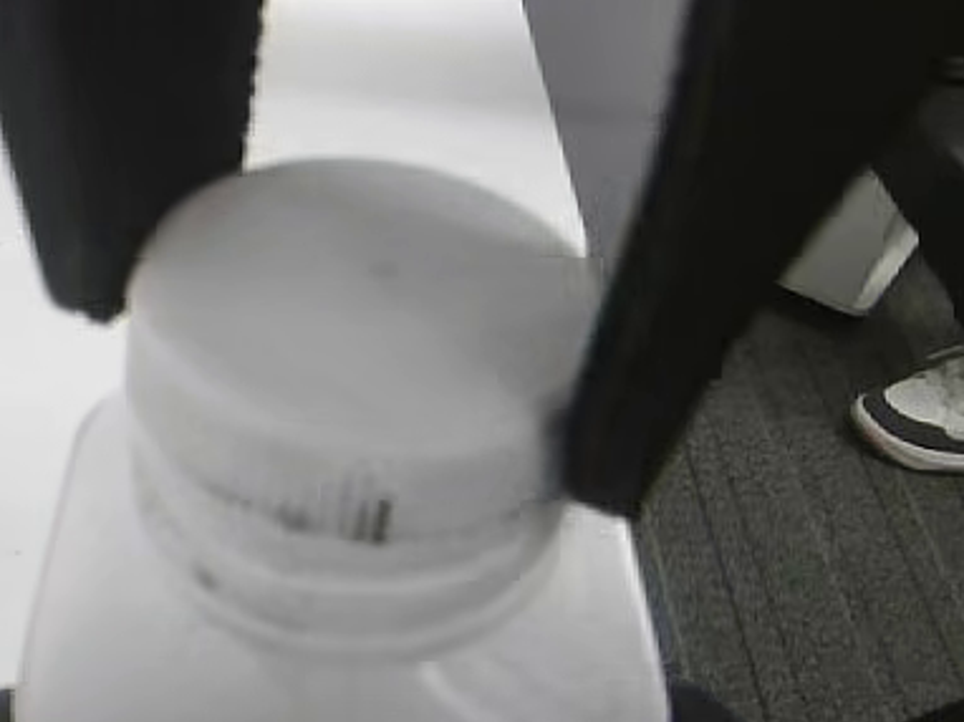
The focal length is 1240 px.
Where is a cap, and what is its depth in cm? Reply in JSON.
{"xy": [359, 334], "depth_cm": 9.5}
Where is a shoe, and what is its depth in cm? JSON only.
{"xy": [947, 415], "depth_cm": 121.5}
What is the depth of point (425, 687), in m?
0.101
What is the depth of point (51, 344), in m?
0.271
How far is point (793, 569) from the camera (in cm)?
110.6
